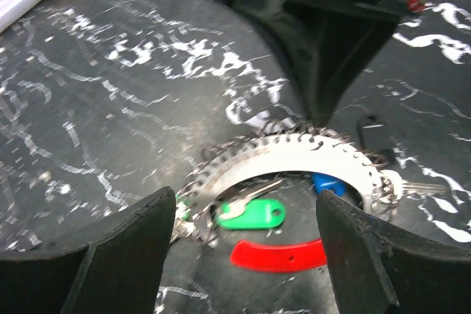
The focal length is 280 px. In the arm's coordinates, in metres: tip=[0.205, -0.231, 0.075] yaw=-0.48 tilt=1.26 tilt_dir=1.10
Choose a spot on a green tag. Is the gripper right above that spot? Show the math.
Green tag: at (263, 216)
Where the gripper would land: (249, 213)
Offset right in the image ≈ 0.010 m
Offset up in the image ≈ -0.002 m
Image right, in the arm's axes = (cos(yaw), sin(yaw)) = (cos(-0.48), sin(-0.48)) = (0.887, -0.462)
Image up, in the arm's axes = (-sin(yaw), cos(yaw)) = (0.462, 0.887)
Move = offset right × image right + offset up × image up = 0.010 × (0.887, -0.462) + (-0.002) × (0.462, 0.887) = (0.008, -0.006) m
Target = tip + move = (0.205, -0.231) + (0.008, -0.006) = (0.213, -0.237) m
Distance to move = √(0.008² + (-0.006)²) = 0.010 m
Lined up (within 0.02 m)? 0.010 < 0.02, so yes
